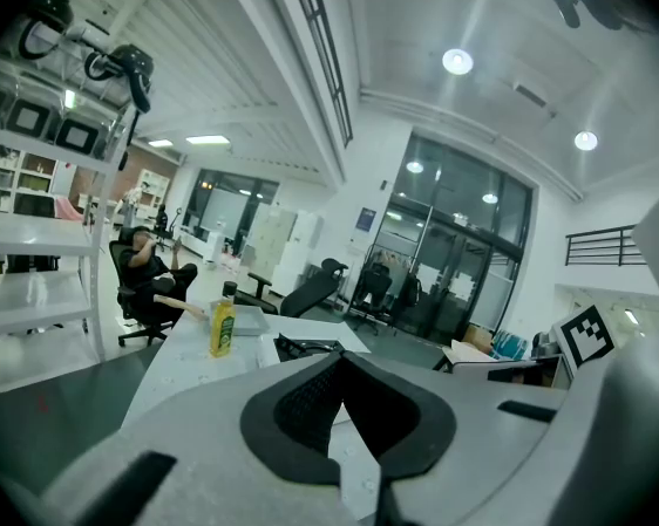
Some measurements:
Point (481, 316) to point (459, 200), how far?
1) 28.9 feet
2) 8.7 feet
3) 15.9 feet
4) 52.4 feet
2)
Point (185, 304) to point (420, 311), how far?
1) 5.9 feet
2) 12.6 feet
2)
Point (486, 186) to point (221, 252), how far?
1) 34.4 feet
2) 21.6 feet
2)
